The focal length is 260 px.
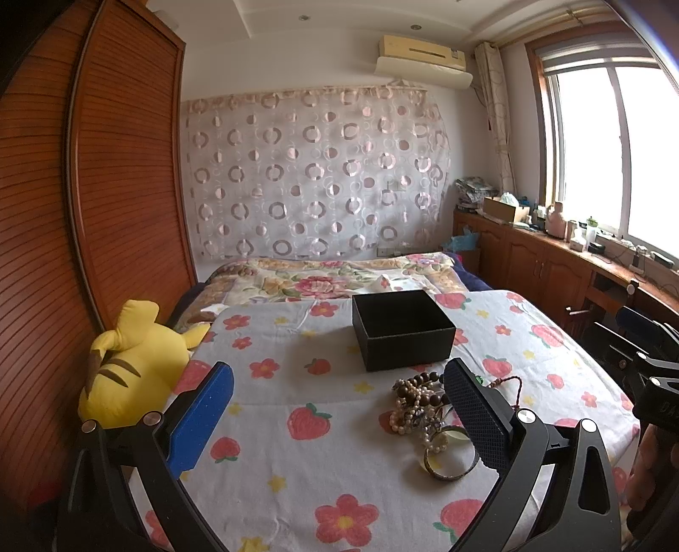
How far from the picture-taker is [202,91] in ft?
5.01

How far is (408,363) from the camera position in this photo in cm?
34.2

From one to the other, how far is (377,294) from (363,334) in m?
0.11

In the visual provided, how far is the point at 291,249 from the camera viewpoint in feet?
7.21

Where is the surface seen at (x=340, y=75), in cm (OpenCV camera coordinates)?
(0.8, -176.9, 163.3)

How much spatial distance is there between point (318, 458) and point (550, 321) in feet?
1.67

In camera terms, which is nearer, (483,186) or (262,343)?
(262,343)

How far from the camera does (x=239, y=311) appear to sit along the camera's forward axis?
504mm

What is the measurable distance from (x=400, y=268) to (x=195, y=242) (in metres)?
1.75

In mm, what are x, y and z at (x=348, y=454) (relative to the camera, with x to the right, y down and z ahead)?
(10, 168, 227)

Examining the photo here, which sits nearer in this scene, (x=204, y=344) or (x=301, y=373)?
(x=301, y=373)

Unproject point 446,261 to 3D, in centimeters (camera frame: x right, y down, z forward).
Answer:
(62.2, -16.0, 142.5)

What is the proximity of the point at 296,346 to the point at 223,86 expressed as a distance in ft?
7.59

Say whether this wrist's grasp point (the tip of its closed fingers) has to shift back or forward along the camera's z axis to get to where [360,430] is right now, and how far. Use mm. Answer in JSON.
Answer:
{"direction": "forward", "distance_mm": 124}

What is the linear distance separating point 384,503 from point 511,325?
15.58 inches

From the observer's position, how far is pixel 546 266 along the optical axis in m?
1.20

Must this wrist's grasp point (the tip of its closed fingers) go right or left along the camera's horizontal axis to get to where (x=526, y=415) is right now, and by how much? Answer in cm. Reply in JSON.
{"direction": "right", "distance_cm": 5.9}

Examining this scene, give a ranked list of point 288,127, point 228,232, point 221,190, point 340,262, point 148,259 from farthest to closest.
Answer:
point 228,232 > point 221,190 > point 288,127 > point 340,262 > point 148,259

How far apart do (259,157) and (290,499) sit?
217.0 cm

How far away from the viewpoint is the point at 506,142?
63.78 inches

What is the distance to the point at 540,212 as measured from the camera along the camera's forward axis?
1460 millimetres

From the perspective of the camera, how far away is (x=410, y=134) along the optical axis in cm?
188.1

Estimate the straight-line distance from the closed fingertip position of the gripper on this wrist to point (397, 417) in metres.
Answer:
0.17

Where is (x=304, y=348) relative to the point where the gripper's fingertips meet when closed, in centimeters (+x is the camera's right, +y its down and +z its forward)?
(-5.4, 5.7, 26.5)

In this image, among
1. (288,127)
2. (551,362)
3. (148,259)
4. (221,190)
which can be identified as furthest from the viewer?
(221,190)

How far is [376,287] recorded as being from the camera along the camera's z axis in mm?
1187

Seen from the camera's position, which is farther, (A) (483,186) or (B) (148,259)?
(A) (483,186)
